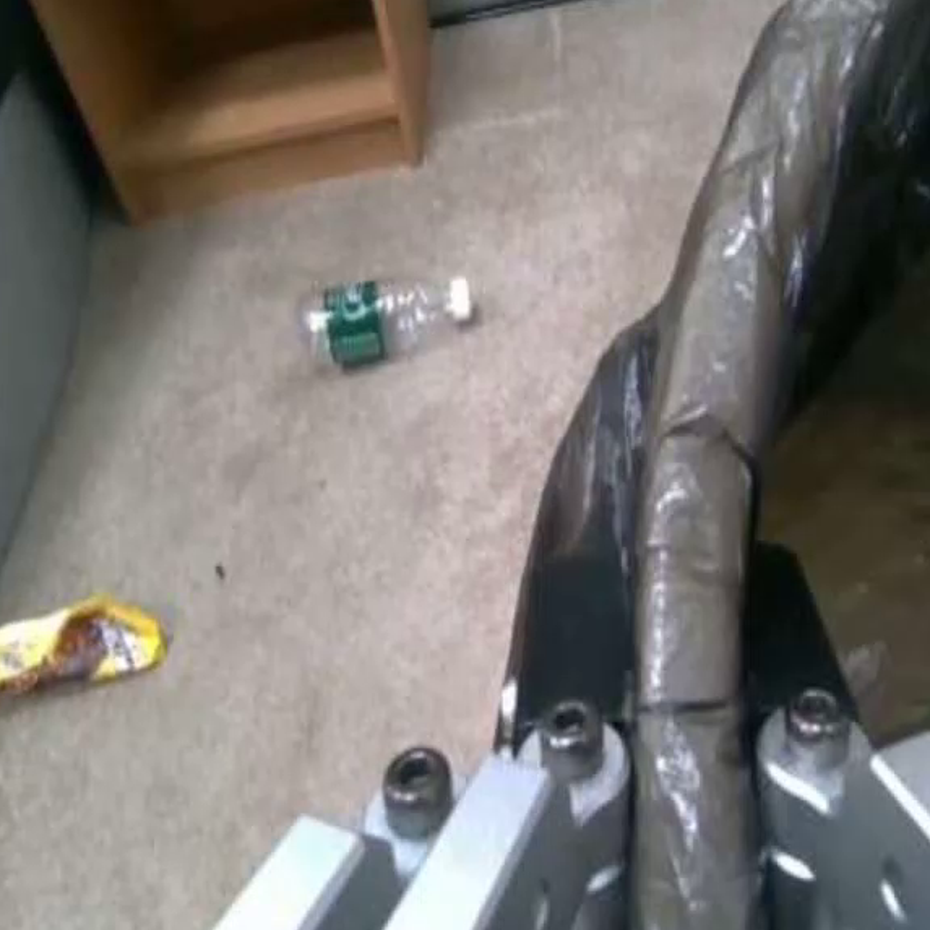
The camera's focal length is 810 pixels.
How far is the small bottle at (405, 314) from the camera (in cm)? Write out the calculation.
Physical size ≈ 16.8 cm
Opposite edges: (306, 334), (472, 301)
Size in the image = √((472 - 306)² + (334 - 301)²) = 169 px
Depth = focal length · physical size / size in the image = 810 · 16.8 / 169 = 80.5 cm
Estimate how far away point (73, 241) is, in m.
0.962
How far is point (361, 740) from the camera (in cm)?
61.2
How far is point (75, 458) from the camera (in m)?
0.820
